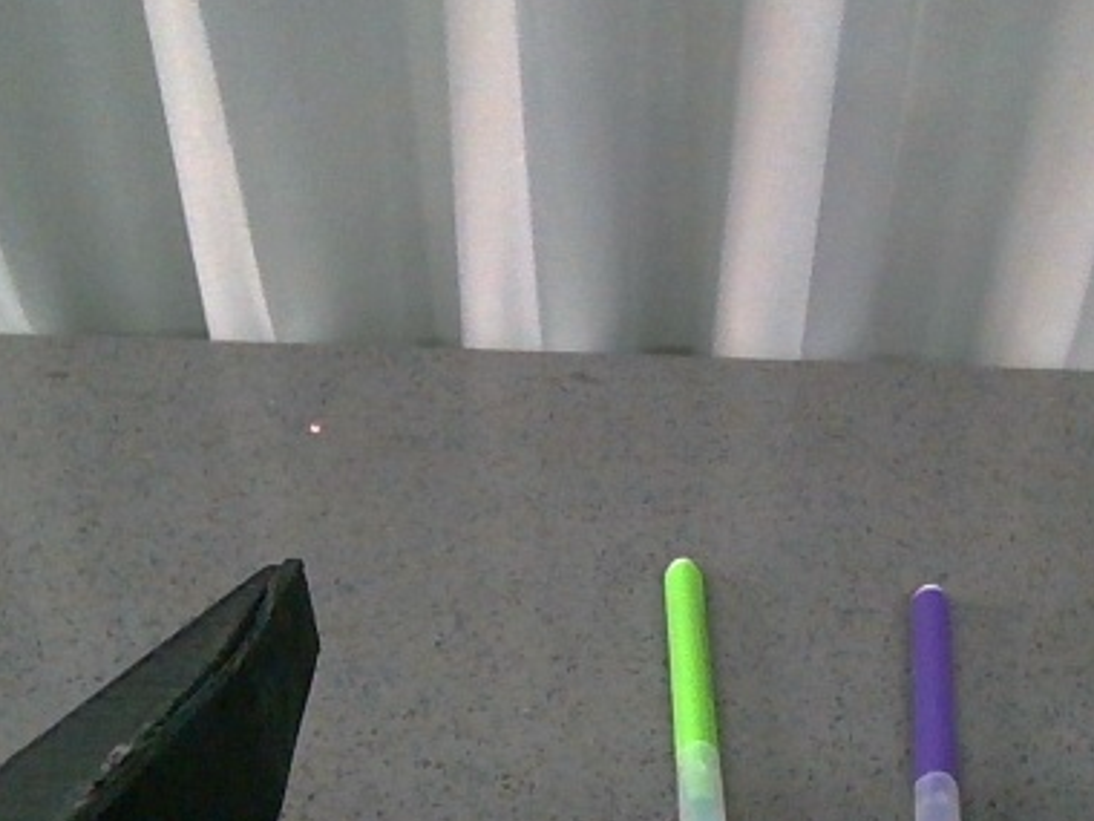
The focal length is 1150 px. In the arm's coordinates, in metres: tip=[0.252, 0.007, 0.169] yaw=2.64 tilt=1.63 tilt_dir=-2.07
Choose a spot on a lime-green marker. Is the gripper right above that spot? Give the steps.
Lime-green marker: pixel (692, 701)
Going straight down, the gripper lands: below the image
Offset right in the image ≈ 0.010 m
Offset up in the image ≈ 0.248 m
Image right, in the arm's axes = (cos(yaw), sin(yaw)) = (cos(2.64), sin(2.64)) = (-0.877, 0.481)
Image up, in the arm's axes = (-sin(yaw), cos(yaw)) = (-0.481, -0.877)
Move = offset right × image right + offset up × image up = 0.010 × (-0.877, 0.481) + 0.248 × (-0.481, -0.877) = (-0.128, -0.213) m
Target = tip + move = (0.252, 0.007) + (-0.128, -0.213) = (0.124, -0.206) m
Length of the move = √((-0.128)² + (-0.213)²) = 0.249 m
Lined up (within 0.02 m)? 0.249 ≥ 0.02, so no
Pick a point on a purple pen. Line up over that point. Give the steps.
Purple pen: pixel (934, 736)
Going straight down, the gripper lands: below the image
Offset right in the image ≈ 0.099 m
Offset up in the image ≈ 0.237 m
Image right, in the arm's axes = (cos(yaw), sin(yaw)) = (cos(2.64), sin(2.64)) = (-0.877, 0.481)
Image up, in the arm's axes = (-sin(yaw), cos(yaw)) = (-0.481, -0.877)
Move = offset right × image right + offset up × image up = 0.099 × (-0.877, 0.481) + 0.237 × (-0.481, -0.877) = (-0.201, -0.160) m
Target = tip + move = (0.252, 0.007) + (-0.201, -0.160) = (0.051, -0.153) m
Length of the move = √((-0.201)² + (-0.160)²) = 0.257 m
Lined up before the move (within 0.02 m)? 0.257 ≥ 0.02, so no
